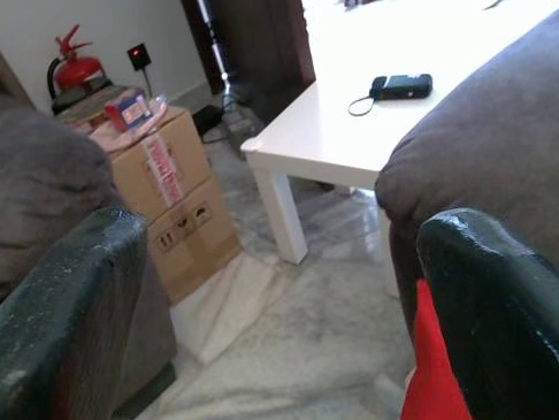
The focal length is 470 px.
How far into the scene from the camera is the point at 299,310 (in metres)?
1.040

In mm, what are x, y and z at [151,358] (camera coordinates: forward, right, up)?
(872, -242, -281)

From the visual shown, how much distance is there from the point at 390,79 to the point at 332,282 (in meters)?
0.459

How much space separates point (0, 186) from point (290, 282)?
0.669m

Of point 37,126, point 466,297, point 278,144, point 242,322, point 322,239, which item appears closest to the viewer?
point 466,297

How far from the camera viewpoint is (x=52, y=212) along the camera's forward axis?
62.1 centimetres

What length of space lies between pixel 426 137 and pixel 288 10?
0.683 meters

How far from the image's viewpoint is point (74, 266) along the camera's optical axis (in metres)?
0.070

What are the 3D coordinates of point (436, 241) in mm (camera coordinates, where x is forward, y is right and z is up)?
(97, 32, -6)

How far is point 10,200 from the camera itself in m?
0.606

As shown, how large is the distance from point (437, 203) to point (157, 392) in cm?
74.8

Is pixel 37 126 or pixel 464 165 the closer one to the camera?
pixel 464 165

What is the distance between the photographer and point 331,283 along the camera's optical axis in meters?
1.077

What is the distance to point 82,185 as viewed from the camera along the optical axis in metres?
0.645

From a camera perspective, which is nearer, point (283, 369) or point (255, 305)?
point (283, 369)

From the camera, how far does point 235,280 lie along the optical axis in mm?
1151

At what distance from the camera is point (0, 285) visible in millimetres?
609

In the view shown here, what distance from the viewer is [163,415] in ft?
3.012

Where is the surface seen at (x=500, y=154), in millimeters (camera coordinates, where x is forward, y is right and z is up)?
(414, 191, 48)

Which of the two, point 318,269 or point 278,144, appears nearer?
point 278,144

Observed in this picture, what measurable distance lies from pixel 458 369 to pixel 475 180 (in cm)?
35.5

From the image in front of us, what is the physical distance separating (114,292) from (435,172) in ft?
1.302

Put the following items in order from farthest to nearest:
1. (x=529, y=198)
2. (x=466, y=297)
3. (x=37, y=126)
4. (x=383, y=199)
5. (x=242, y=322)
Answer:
(x=242, y=322)
(x=37, y=126)
(x=383, y=199)
(x=529, y=198)
(x=466, y=297)
